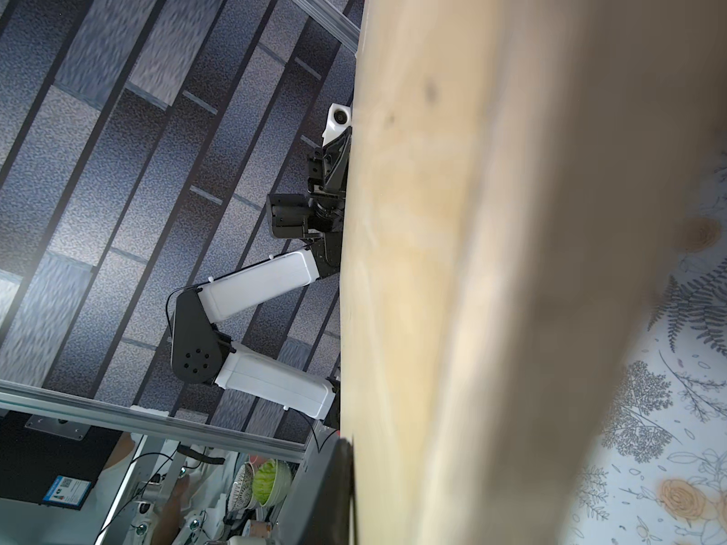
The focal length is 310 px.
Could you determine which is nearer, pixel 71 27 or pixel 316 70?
pixel 71 27

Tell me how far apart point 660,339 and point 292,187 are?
2.378 feet

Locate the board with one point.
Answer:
[472,283]

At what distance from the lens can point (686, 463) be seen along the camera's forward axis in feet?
0.772

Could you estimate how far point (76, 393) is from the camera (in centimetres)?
66.0

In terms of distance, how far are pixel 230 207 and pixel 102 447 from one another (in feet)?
2.084

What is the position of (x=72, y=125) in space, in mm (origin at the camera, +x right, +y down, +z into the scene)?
(-554, -261, 594)

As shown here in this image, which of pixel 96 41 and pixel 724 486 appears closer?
pixel 724 486

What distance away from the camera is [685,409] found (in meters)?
0.246

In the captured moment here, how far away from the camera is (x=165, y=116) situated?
652mm

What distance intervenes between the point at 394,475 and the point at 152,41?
33.56 inches

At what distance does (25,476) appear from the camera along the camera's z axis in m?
0.697

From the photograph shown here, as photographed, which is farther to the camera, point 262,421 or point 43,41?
point 262,421

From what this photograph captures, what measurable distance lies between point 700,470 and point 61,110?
3.265 ft

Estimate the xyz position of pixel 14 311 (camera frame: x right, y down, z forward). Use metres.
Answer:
(-0.671, 0.070, 0.602)

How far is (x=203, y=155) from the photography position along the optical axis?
0.691 m

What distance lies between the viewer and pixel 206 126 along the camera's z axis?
68.5 centimetres

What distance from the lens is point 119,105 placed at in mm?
619
